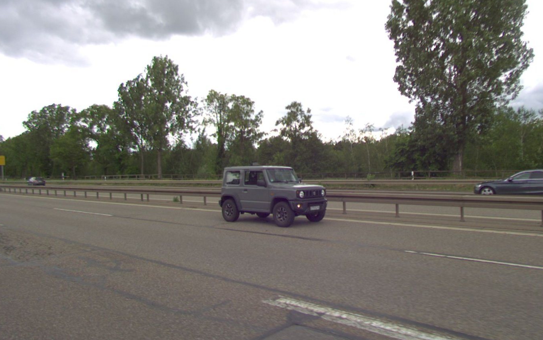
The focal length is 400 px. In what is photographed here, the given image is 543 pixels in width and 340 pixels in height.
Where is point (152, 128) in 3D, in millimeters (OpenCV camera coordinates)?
(-18017, -6211, 61993)

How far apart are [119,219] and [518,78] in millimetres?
33051

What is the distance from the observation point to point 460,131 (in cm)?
3017

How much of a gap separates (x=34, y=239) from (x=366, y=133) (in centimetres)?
3881

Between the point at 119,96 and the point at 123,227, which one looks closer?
the point at 123,227

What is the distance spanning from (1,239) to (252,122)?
147 feet

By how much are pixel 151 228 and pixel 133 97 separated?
5543cm

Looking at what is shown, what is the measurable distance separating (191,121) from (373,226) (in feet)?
191

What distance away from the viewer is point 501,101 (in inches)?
1241

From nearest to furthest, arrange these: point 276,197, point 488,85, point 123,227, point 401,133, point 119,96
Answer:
point 123,227 → point 276,197 → point 488,85 → point 401,133 → point 119,96

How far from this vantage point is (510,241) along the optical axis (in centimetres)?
775

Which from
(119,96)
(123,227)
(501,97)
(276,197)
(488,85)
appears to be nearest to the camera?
(123,227)

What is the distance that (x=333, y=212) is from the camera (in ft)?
48.1

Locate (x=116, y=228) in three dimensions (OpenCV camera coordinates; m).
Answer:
(-4.34, 1.59, 11.48)

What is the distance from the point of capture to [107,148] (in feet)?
241

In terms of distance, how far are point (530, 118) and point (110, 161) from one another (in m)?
66.8

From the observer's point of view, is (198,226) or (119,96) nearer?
(198,226)

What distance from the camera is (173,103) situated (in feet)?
205

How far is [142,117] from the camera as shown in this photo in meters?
61.4

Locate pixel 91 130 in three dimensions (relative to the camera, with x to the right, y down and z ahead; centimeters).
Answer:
(-3428, -730, 7835)

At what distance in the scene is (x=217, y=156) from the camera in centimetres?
5541

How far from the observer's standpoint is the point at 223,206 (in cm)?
1266
